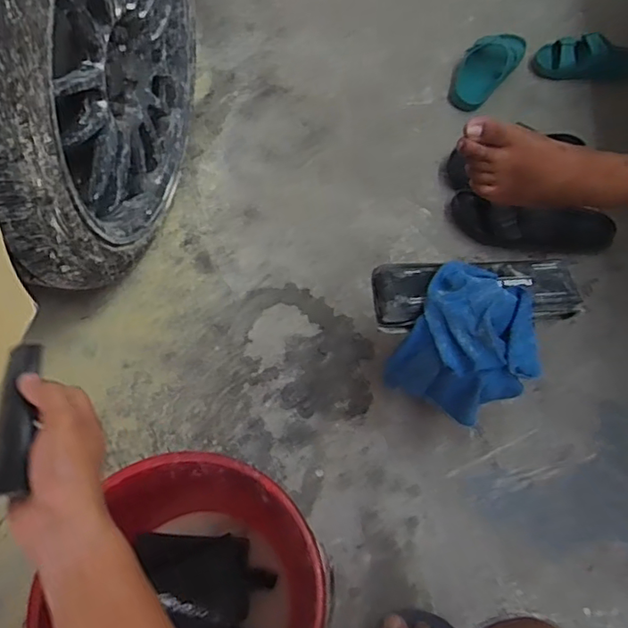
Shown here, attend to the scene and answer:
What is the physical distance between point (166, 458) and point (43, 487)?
0.20 meters

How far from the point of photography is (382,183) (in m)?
1.16

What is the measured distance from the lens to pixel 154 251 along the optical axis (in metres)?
1.03

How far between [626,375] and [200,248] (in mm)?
758

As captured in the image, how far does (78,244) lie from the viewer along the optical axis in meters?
0.72

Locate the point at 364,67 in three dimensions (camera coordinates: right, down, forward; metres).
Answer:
(0.118, -0.577, 1.343)

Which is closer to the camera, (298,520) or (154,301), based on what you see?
(298,520)

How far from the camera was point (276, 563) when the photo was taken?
0.73 metres

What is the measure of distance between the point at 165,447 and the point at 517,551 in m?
0.53

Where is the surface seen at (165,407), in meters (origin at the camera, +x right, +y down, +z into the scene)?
(-0.228, 0.143, 0.882)

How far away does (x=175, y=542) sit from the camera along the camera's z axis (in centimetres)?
70.1

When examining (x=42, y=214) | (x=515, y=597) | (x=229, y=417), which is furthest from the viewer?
(x=229, y=417)

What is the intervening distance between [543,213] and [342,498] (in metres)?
0.62

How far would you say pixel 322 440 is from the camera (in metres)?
0.87

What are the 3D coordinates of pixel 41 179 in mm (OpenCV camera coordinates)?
(-293, -144, 618)

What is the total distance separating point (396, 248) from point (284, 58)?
0.58m

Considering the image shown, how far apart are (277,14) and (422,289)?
3.407ft

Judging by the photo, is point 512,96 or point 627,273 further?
point 512,96

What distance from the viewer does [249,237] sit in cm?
105.5

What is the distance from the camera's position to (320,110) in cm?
124.9

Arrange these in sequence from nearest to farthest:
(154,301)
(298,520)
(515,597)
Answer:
1. (298,520)
2. (515,597)
3. (154,301)

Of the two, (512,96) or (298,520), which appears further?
(512,96)

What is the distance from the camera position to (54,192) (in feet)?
2.10
